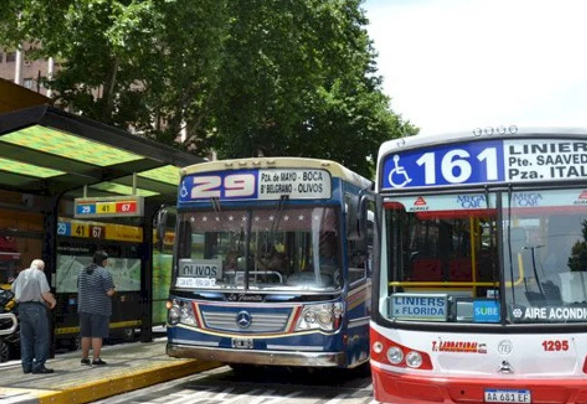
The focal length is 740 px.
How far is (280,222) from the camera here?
9623 mm

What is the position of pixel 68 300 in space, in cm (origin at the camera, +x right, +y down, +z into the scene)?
(-375, 164, 1246)

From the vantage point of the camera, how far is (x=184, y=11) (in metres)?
17.6

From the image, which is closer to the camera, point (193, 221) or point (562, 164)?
point (562, 164)

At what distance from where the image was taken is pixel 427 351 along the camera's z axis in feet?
22.2

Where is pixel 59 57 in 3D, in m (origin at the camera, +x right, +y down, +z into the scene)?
(-6.20, -3.83, 19.58)

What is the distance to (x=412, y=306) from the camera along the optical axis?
23.0ft

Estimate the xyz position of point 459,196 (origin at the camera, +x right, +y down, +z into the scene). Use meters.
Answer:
(1.58, -0.05, 7.11)

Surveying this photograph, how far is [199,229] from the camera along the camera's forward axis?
32.9 feet

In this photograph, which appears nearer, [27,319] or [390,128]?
[27,319]

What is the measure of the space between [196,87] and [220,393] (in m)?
14.2

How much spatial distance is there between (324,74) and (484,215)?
1886 centimetres

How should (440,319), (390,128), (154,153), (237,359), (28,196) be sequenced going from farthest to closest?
1. (390,128)
2. (28,196)
3. (154,153)
4. (237,359)
5. (440,319)

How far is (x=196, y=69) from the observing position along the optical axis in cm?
1953

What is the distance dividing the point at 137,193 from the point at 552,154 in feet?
30.2

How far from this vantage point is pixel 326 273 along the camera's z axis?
9.33 metres

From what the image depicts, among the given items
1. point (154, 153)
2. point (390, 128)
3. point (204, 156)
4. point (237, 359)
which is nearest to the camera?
point (237, 359)

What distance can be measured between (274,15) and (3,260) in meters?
13.8

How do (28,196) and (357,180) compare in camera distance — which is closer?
(357,180)

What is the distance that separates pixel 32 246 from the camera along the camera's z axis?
24102 mm

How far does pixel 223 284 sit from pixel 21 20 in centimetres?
1255

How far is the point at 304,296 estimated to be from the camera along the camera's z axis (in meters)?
9.19

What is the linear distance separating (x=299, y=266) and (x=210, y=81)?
1191 centimetres
